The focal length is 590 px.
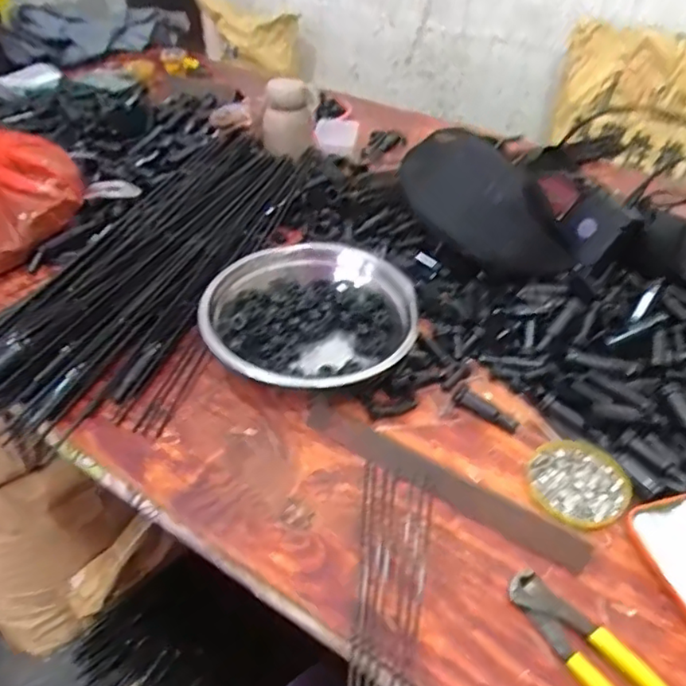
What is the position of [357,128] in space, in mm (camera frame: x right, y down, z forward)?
(27, -396, 1097)

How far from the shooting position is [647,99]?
1530 mm

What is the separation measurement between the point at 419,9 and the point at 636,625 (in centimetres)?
201.6

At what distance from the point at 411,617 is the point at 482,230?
17.71 inches

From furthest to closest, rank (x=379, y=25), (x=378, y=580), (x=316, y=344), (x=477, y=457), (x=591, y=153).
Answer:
1. (x=379, y=25)
2. (x=591, y=153)
3. (x=316, y=344)
4. (x=477, y=457)
5. (x=378, y=580)

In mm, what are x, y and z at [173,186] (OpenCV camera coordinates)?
(-238, -219, 833)

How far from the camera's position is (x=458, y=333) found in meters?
0.660

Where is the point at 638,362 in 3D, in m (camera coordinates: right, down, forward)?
(0.309, 0.020, 0.621)

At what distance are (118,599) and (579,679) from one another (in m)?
0.971

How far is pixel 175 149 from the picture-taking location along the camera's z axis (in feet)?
3.016

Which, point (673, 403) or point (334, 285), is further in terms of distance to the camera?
point (334, 285)

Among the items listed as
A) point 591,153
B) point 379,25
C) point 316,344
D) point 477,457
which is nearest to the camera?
point 477,457

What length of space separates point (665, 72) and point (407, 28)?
0.891 m

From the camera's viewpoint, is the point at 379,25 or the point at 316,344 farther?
the point at 379,25

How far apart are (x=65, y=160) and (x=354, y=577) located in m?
0.699

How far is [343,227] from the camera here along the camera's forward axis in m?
0.831

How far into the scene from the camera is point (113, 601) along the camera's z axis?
1.124m

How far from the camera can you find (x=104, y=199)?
0.818 metres

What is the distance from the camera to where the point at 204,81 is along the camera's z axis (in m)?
1.375

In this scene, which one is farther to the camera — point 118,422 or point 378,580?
point 118,422

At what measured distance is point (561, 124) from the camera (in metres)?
1.715

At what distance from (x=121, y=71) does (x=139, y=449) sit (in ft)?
3.672

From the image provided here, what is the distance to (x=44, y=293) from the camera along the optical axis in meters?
0.666
